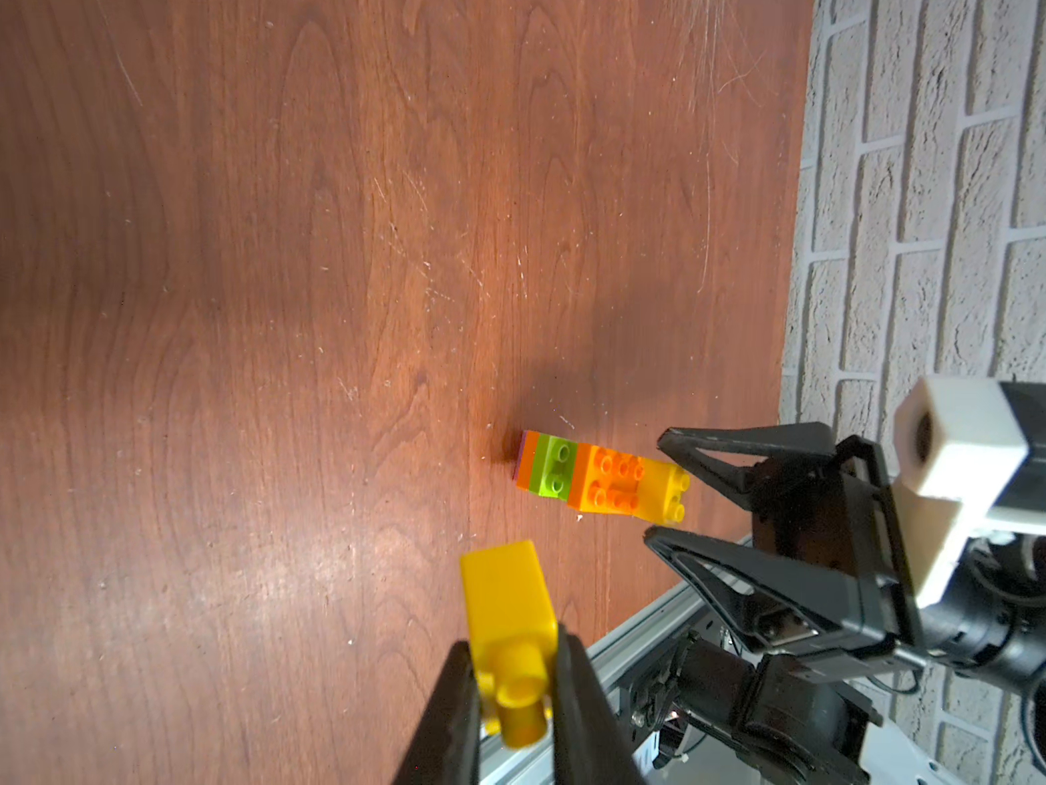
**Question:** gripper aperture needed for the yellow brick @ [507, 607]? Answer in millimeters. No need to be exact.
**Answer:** 15mm.

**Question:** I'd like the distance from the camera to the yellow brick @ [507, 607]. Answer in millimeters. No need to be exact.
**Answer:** 78mm.

